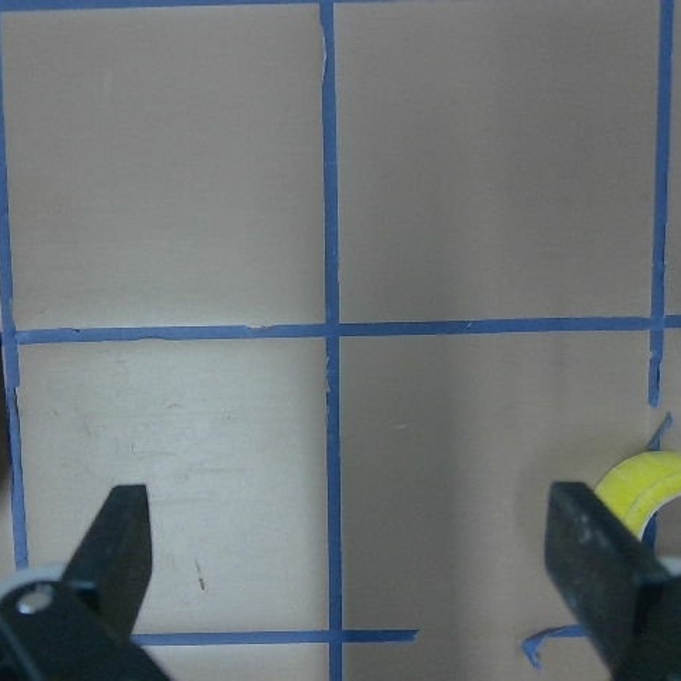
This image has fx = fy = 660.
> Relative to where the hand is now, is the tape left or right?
Confirmed: right.
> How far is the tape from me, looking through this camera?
The depth is 45.7 centimeters.
